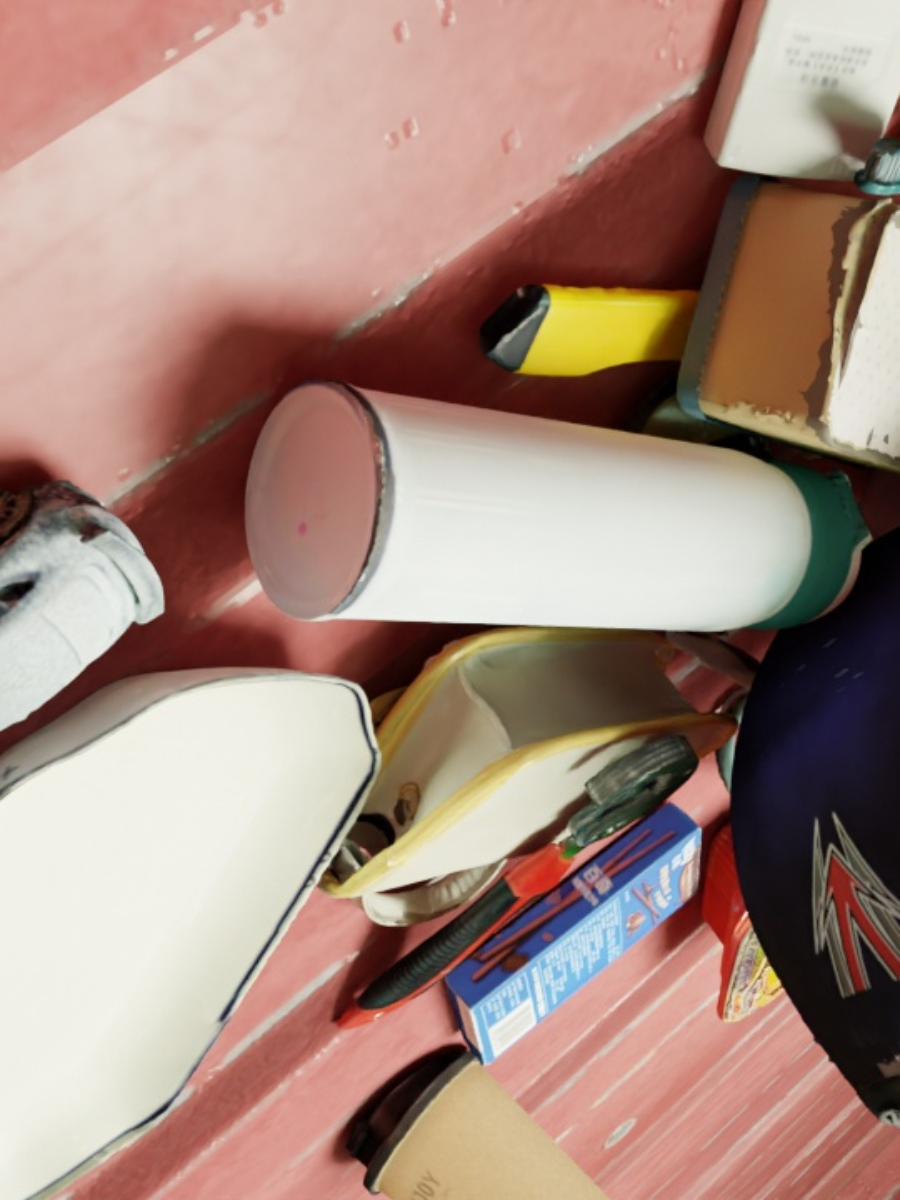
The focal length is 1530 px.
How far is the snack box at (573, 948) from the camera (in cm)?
83.2
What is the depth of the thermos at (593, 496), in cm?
49.8
